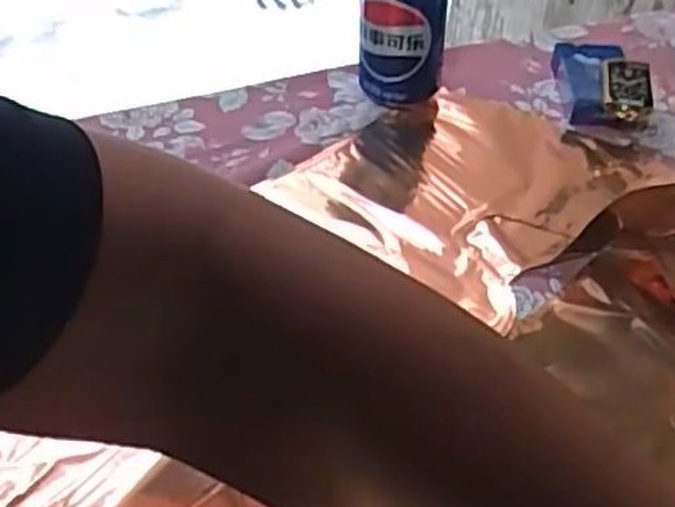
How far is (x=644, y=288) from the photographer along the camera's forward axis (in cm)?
53.4

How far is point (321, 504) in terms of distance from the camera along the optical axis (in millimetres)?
291

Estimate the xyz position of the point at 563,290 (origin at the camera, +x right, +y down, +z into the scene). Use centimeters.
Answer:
(14.3, 2.3, 52.1)

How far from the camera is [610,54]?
0.680m

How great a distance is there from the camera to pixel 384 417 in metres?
0.274

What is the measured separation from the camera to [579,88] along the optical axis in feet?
2.205

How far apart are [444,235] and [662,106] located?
25.6cm

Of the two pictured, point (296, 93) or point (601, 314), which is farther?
point (296, 93)

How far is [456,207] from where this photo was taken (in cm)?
57.5

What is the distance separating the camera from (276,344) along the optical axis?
10.81 inches

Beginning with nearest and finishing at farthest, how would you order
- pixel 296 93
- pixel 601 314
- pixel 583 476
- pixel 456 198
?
pixel 583 476 < pixel 601 314 < pixel 456 198 < pixel 296 93

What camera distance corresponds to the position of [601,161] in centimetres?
64.2

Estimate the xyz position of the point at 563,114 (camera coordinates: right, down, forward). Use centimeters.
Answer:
(18.0, -11.0, 65.7)

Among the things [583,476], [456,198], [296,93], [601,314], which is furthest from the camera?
[296,93]

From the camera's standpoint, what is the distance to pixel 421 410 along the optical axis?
0.891 feet

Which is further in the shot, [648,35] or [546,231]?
[648,35]

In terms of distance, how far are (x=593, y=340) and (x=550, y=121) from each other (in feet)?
0.728

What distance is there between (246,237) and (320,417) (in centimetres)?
6.4

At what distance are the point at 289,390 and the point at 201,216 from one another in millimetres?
64

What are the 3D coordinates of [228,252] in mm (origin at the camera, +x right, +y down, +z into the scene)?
(-35, 0, 275)

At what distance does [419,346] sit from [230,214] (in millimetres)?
76

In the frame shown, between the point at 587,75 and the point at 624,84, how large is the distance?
0.052 m

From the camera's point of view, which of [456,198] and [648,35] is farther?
[648,35]
